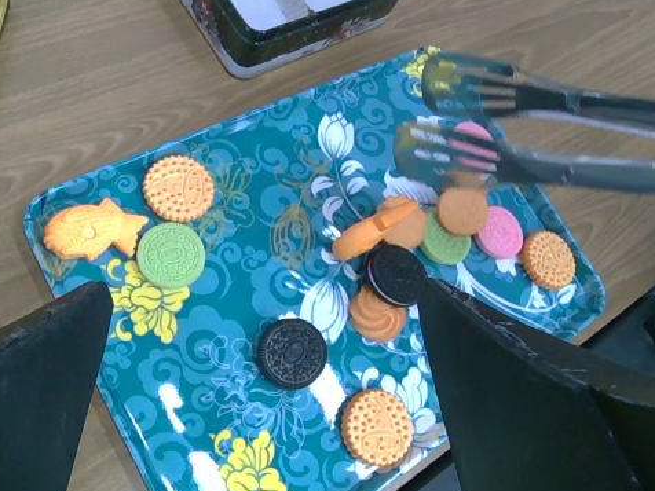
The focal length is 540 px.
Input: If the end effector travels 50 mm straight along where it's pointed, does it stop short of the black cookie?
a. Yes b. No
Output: a.
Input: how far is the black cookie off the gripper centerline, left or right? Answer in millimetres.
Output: 17 mm right
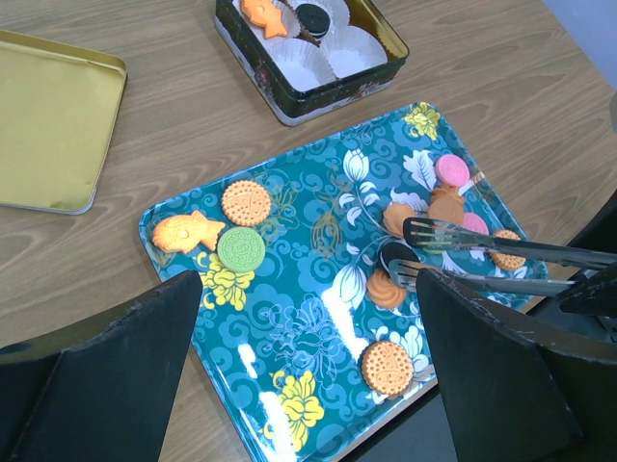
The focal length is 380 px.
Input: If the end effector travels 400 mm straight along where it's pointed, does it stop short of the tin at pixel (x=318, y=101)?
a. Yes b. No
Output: b.
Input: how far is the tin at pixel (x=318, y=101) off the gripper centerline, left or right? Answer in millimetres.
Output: 10 mm right
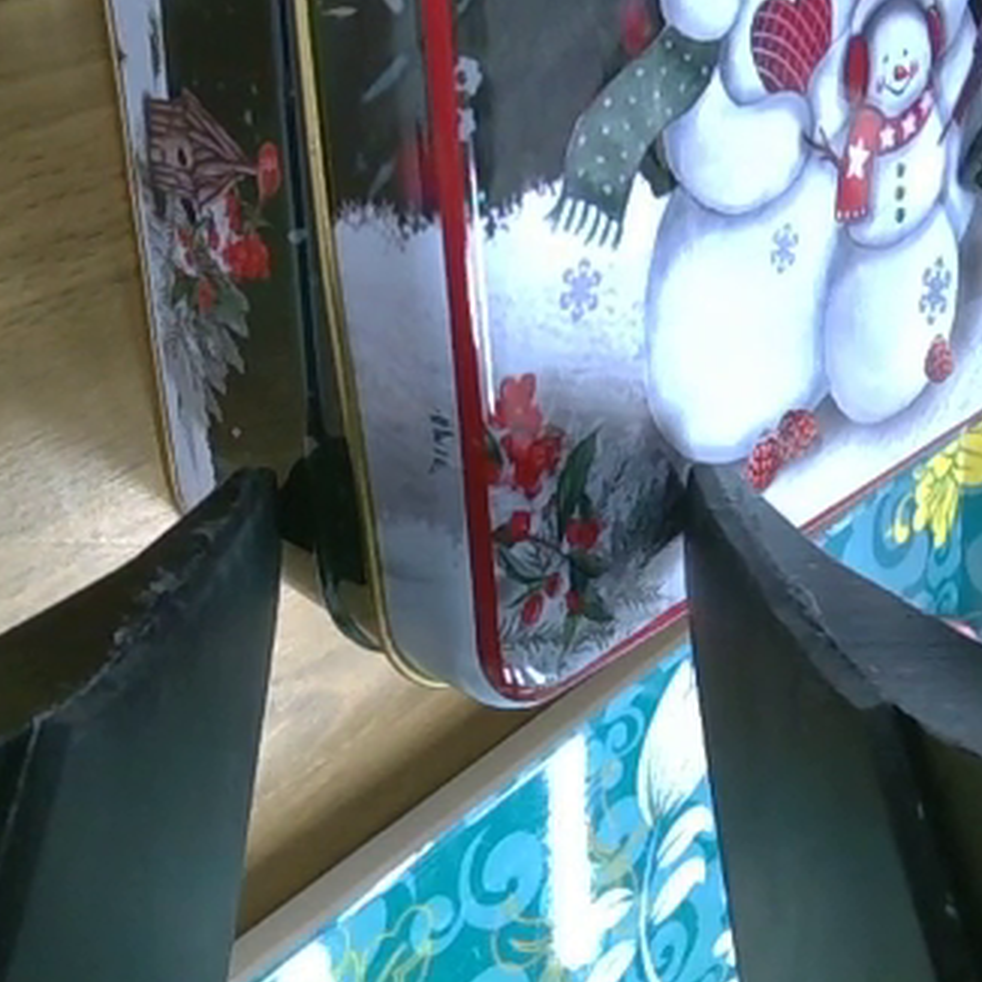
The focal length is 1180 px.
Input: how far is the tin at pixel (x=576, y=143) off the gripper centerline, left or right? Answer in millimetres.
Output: 10 mm right
